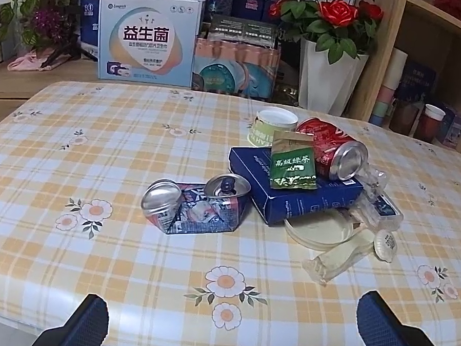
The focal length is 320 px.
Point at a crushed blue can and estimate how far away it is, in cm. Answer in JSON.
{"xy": [216, 205], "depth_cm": 35.8}
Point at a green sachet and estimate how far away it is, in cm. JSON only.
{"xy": [293, 157], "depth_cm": 37.7}
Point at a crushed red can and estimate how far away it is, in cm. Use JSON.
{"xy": [339, 154], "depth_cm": 37.0}
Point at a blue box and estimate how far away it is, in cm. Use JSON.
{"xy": [276, 205], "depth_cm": 35.0}
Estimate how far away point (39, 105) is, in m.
0.552
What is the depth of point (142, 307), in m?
0.267
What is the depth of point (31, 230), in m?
0.306
